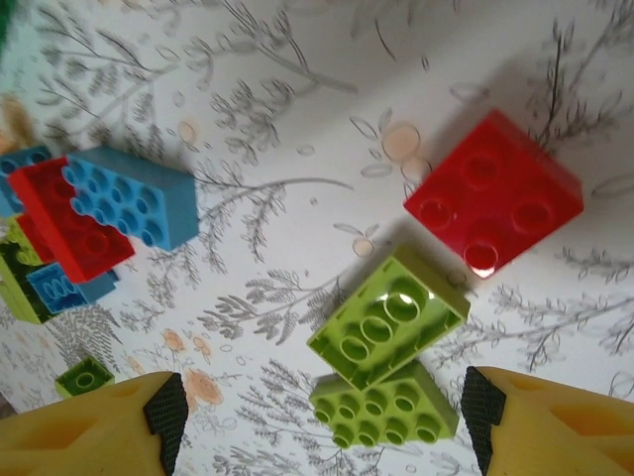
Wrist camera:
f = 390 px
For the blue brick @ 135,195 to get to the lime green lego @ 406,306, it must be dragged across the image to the right.
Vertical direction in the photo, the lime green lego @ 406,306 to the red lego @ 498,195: up.
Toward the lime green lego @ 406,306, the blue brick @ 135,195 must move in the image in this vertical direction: down.
